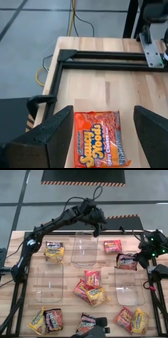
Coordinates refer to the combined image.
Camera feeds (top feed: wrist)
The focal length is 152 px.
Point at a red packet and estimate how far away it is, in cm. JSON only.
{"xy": [97, 139], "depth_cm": 32.6}
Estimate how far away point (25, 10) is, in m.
2.489
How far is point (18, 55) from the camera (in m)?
1.788
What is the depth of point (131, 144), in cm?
35.2
